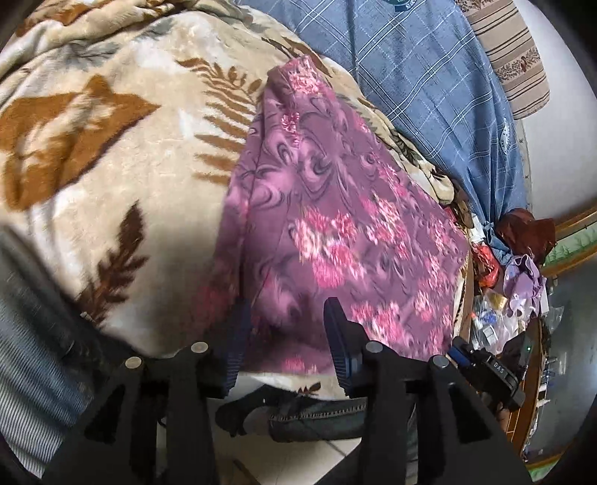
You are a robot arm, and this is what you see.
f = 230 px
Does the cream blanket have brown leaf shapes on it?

Yes, the cream blanket has brown leaf shapes on it.

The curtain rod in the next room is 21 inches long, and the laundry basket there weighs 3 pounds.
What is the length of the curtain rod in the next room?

The curtain rod is 21 inches long.

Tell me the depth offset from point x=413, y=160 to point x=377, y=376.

-15.3 in.

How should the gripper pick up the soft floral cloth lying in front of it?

Pinch a raised fold of the cloth gently and lift it slowly so it doesn't snag or drag the blanket beneath.

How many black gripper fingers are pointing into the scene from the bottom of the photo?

There are two black gripper fingers.

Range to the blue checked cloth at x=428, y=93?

It's roughly 14.7 in from the lens.

